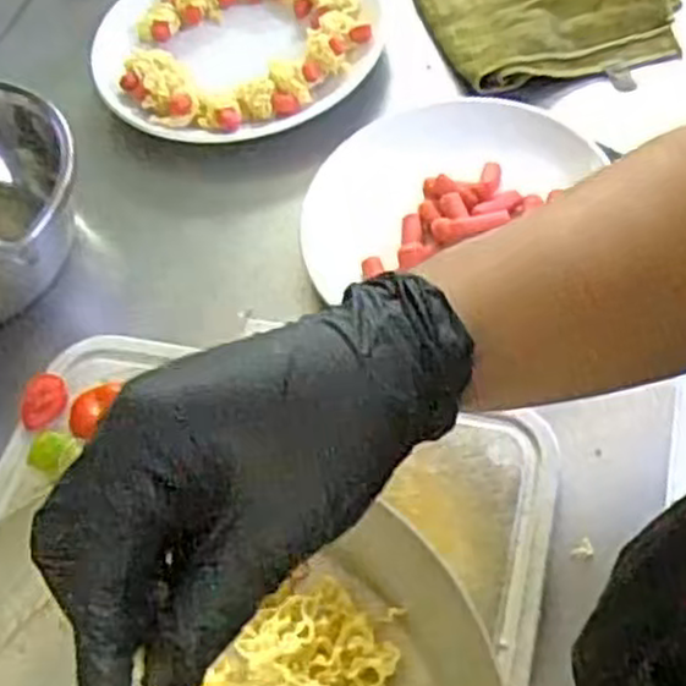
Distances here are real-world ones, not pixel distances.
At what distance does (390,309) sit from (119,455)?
86mm

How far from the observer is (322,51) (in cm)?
78.1

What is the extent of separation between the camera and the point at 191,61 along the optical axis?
835 millimetres

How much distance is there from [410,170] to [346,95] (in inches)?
4.33

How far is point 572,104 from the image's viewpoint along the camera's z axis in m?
0.76

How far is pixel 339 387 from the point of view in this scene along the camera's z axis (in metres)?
0.27

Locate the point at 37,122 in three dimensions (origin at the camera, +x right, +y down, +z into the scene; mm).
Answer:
(-249, -180, 761)

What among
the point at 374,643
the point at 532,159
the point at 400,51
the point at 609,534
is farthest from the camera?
the point at 400,51

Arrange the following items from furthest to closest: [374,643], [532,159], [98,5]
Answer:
[98,5]
[532,159]
[374,643]

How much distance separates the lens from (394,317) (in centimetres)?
27.3

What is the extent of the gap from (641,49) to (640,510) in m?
0.41

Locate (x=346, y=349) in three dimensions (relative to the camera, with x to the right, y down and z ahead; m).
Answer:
(0.001, 0.002, 0.268)

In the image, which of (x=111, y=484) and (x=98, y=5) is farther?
(x=98, y=5)

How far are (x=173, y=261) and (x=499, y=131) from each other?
0.899 feet

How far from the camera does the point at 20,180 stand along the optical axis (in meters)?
0.79

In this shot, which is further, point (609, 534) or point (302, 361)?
point (609, 534)

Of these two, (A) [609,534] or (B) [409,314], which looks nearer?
(B) [409,314]

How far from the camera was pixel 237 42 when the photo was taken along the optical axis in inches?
33.28

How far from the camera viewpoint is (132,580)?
10.03 inches

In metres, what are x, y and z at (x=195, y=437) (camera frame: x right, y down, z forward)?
(-0.039, 0.025, 0.256)

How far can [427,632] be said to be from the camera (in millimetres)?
517

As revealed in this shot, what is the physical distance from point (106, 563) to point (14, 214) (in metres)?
0.61

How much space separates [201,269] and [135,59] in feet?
0.76
